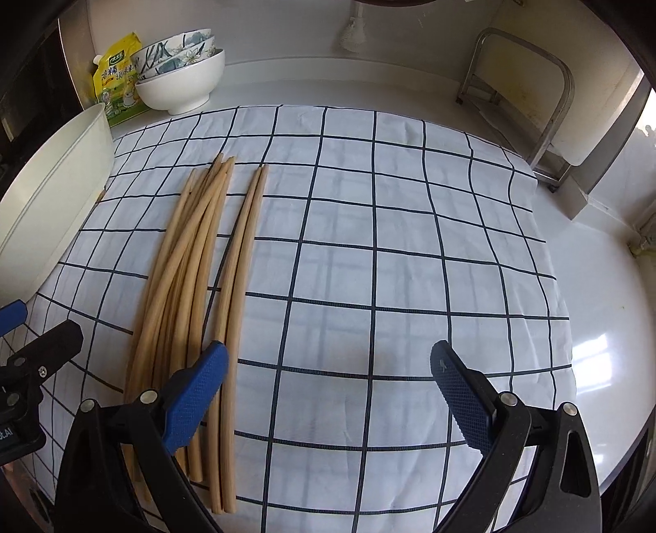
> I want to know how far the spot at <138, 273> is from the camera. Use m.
0.140 metres
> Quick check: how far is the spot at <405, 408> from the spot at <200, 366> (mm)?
101 millimetres
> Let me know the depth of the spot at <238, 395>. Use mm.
114 millimetres
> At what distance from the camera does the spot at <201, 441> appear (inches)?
3.9 inches
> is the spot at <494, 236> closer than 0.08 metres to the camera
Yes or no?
no
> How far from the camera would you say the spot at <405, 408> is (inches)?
4.6 inches
